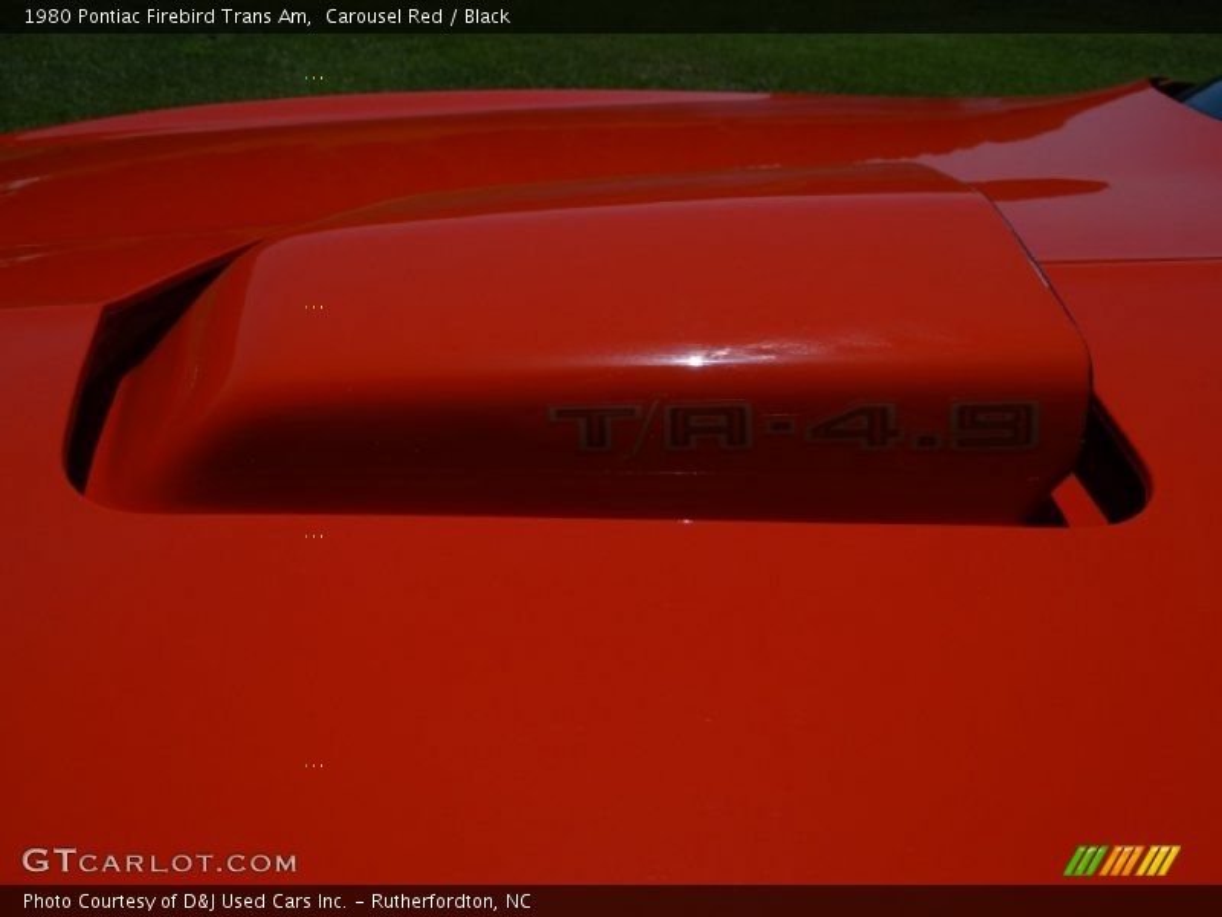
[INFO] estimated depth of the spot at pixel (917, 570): 37.9 in
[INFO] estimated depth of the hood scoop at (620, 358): 39.9 in
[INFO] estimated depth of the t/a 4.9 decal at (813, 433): 40.1 in
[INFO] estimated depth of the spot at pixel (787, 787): 34.4 in
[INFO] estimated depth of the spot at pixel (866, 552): 38.6 in
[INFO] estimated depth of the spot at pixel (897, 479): 40.5 in
